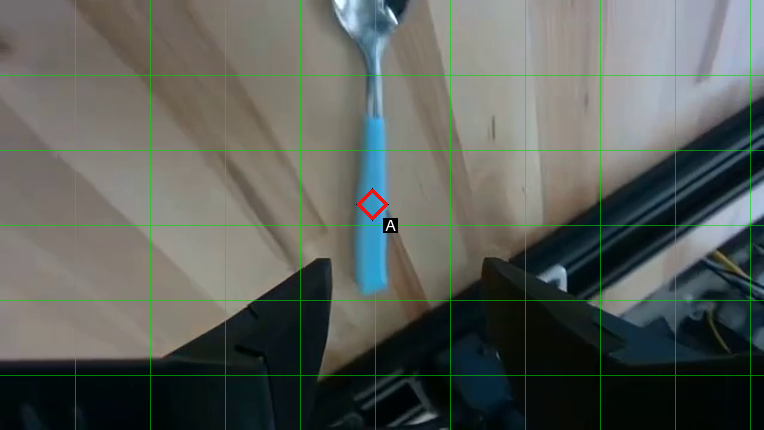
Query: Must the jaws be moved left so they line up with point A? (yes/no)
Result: Yes
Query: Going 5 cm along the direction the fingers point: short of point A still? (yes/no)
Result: Yes
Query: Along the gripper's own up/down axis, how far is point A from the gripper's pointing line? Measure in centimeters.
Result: 0.2 cm up
